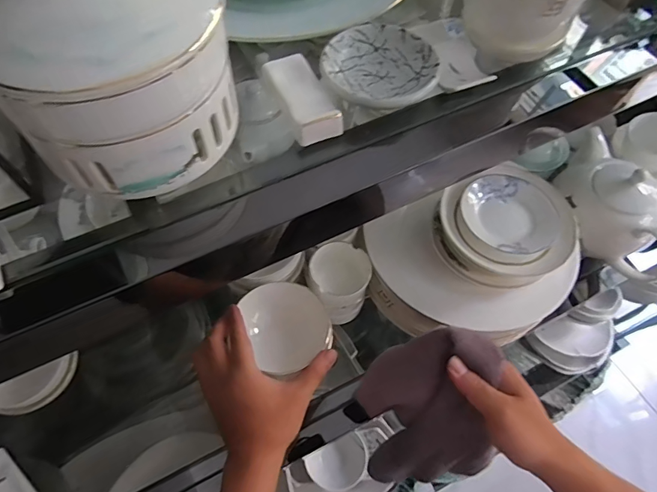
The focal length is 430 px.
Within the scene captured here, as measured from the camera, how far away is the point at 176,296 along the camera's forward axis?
49.5 cm

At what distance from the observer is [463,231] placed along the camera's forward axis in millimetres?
510

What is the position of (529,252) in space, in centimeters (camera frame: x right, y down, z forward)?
(22.0, 0.8, 48.9)

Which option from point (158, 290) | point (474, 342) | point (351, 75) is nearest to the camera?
point (351, 75)

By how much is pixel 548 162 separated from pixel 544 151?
0.061ft

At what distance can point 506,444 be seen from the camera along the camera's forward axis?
386 millimetres

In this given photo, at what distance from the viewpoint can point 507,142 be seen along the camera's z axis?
709 millimetres

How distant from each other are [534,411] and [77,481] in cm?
71.7

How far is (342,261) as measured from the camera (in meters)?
0.55

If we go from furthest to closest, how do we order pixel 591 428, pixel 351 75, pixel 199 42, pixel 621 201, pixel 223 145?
pixel 591 428 > pixel 621 201 > pixel 351 75 > pixel 223 145 > pixel 199 42

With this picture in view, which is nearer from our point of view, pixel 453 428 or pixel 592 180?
pixel 453 428

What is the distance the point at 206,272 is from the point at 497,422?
0.59 metres

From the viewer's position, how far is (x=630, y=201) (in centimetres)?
59.9

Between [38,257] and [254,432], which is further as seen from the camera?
[254,432]

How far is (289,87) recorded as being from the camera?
1.004 feet

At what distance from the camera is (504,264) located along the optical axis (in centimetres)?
48.9

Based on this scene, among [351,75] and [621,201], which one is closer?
[351,75]

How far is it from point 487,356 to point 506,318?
303 millimetres

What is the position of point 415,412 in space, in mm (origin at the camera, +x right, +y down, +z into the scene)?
(88, 172, 446)

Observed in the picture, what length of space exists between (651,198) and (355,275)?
41.9cm

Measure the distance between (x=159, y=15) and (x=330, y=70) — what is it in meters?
0.14

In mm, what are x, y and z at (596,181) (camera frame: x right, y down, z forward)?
(361, -87, 607)

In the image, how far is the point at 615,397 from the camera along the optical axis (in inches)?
62.52
